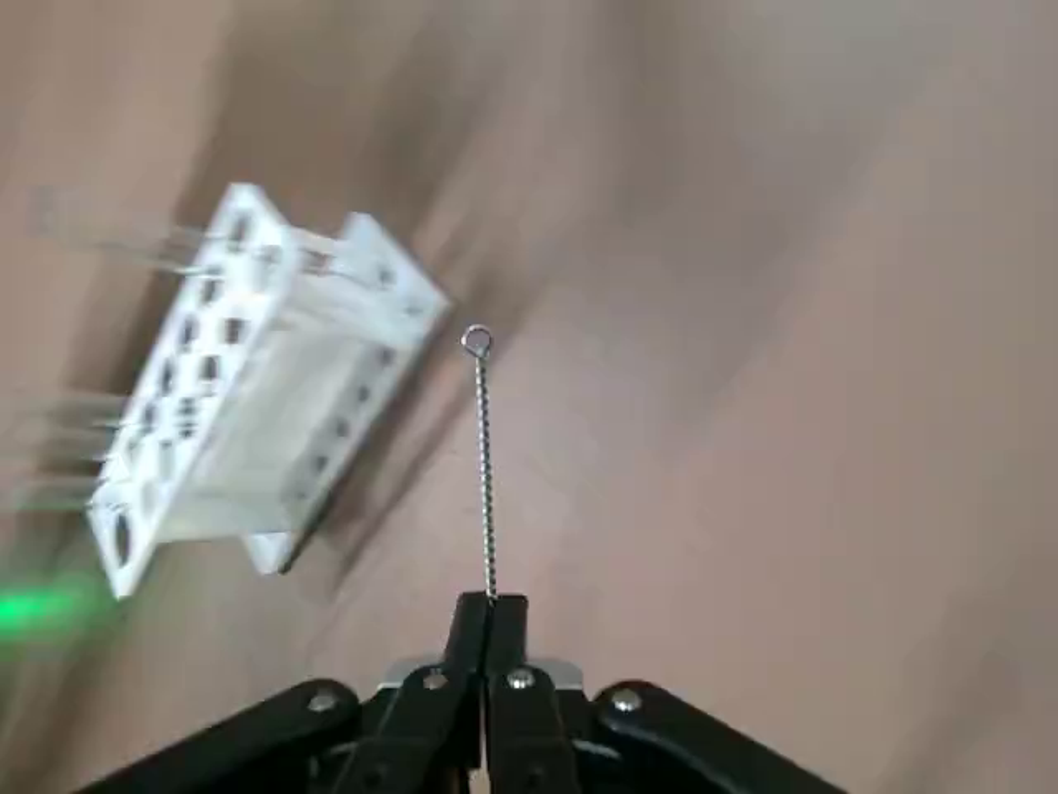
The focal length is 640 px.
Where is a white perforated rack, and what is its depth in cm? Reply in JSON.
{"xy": [291, 334], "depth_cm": 31.6}
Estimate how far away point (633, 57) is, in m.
0.293
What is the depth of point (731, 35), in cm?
26.7
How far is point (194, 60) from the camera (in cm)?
56.6
